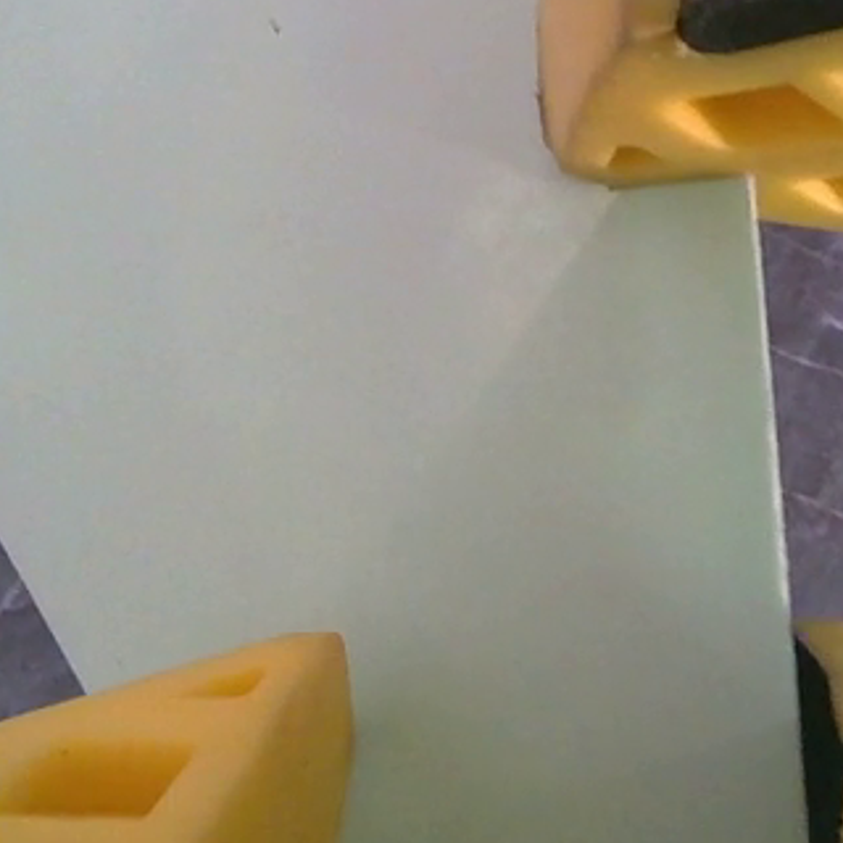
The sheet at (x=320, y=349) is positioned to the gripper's left.
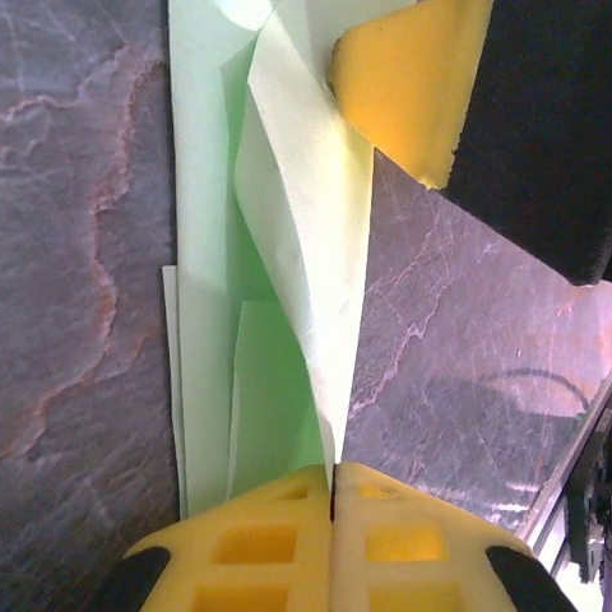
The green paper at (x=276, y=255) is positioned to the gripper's left.
